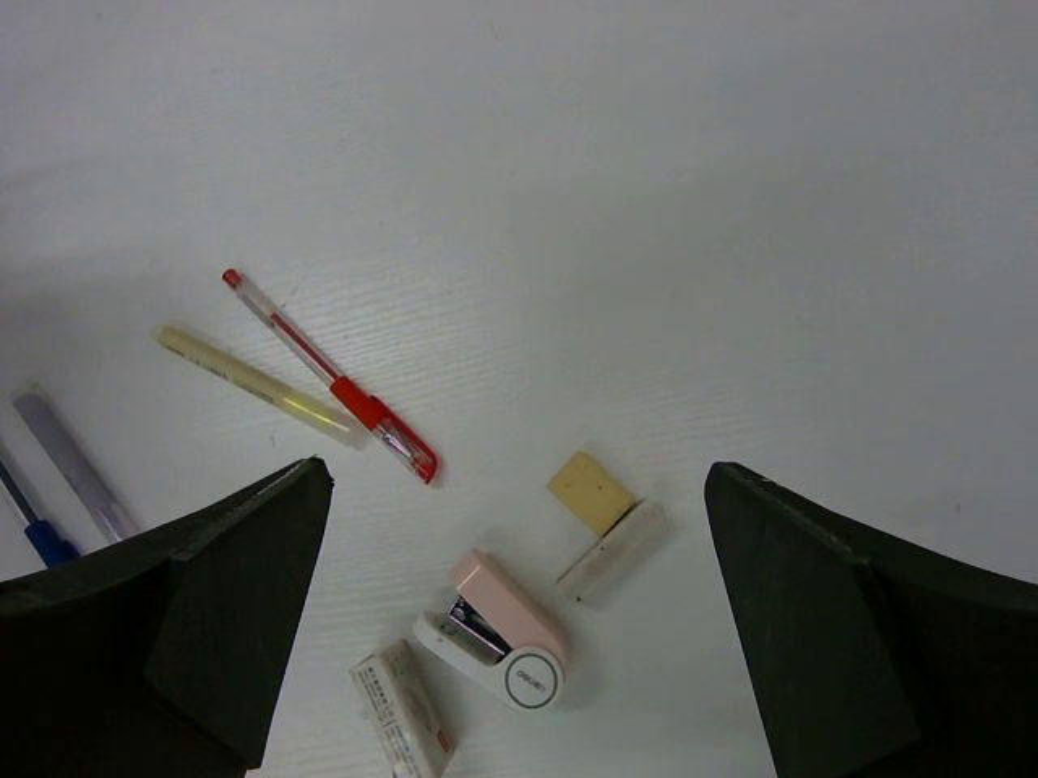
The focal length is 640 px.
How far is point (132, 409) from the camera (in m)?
0.316
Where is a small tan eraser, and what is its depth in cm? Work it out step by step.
Pixel: (581, 485)
Edges: (563, 467), (618, 519)
Apparent span = √((618 − 563)² + (519 − 467)²) = 76 px
Physical span ≈ 3.2 cm
Distance = focal length × physical span / apparent span = 640 × 3.2 / 76 = 26.9 cm
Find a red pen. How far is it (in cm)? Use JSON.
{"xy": [365, 406], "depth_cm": 29.4}
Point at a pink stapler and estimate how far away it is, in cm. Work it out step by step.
Pixel: (495, 636)
Edges: (456, 601), (563, 677)
Apparent span = √((563 − 456)² + (677 − 601)²) = 131 px
Physical span ≈ 5.2 cm
Distance = focal length × physical span / apparent span = 640 × 5.2 / 131 = 25.4 cm
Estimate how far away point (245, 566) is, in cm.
10.6
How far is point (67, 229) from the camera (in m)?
0.337
